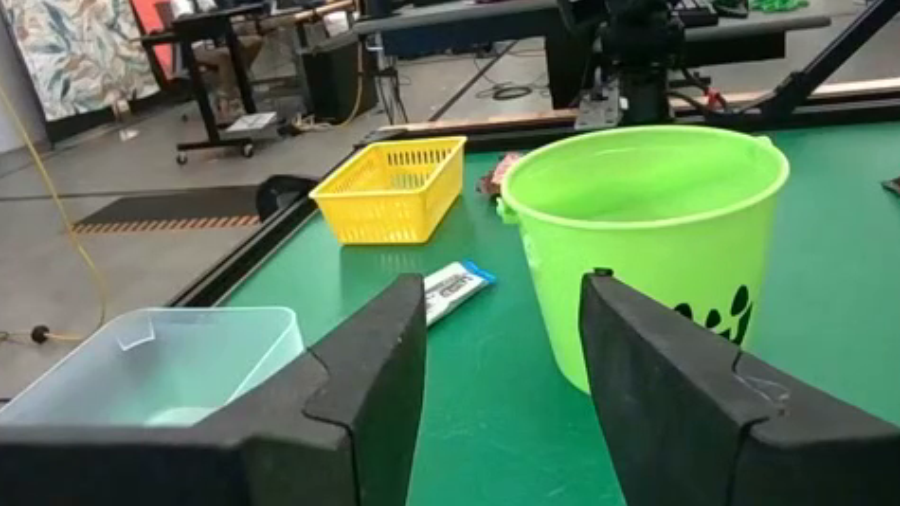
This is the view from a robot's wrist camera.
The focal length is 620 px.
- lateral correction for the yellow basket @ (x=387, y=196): left
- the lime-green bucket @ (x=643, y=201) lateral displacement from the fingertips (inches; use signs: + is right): +5
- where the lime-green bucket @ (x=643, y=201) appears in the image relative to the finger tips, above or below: above
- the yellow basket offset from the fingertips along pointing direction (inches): 16
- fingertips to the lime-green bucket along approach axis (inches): 11
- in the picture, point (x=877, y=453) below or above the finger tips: below
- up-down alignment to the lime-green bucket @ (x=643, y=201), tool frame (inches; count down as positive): +3
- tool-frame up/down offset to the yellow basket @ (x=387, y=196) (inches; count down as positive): +5
